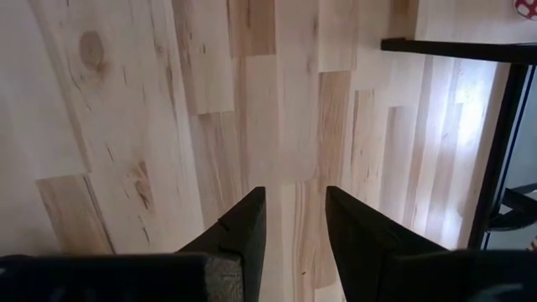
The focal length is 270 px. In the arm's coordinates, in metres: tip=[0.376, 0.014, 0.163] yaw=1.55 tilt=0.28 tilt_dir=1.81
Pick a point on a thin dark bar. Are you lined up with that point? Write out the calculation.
Thin dark bar: pixel (517, 54)
Going straight down, the gripper lands at: (238, 123)
Error right in the picture ~ 0.155 m
Error up in the picture ~ 0.060 m
Picture right, in the arm's axes = (cos(yaw), sin(yaw)) = (cos(1.55), sin(1.55)) = (0.021, 1.000)
Picture up, in the arm's axes = (-sin(yaw), cos(yaw)) = (-1.000, 0.021)
Move = error right * picture right + error up * picture up = 0.155 * (0.021, 1.000) + 0.060 * (-1.000, 0.021) = (-0.057, 0.156) m
New position = tip + move = (0.376, 0.014) + (-0.057, 0.156) = (0.319, 0.170) m
Length of the move = sqrt((-0.057)**2 + 0.156**2) = 0.166 m
Lined up (within 0.02 m)? 0.166 >= 0.02, so no
